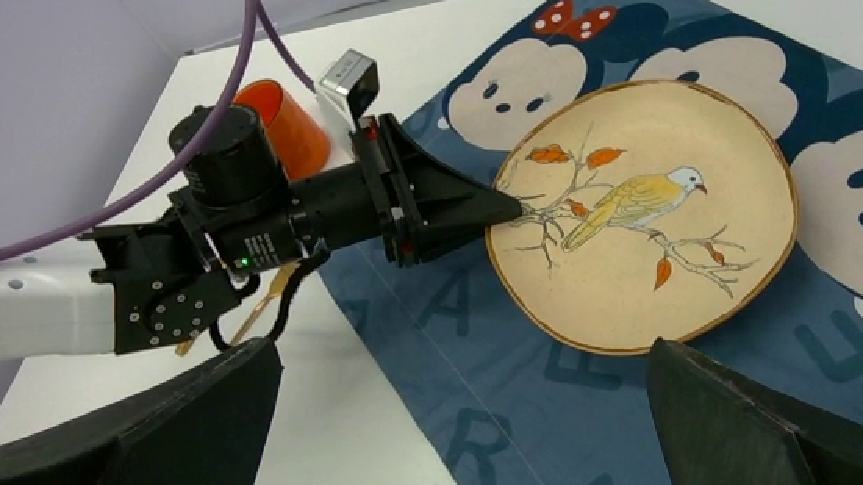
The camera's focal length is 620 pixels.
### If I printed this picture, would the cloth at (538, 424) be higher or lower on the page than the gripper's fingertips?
lower

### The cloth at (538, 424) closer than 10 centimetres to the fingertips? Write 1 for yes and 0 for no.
0

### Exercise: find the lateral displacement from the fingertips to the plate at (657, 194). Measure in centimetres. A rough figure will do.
right by 13

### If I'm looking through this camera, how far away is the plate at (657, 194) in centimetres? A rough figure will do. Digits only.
42

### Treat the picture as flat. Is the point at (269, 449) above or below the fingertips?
below

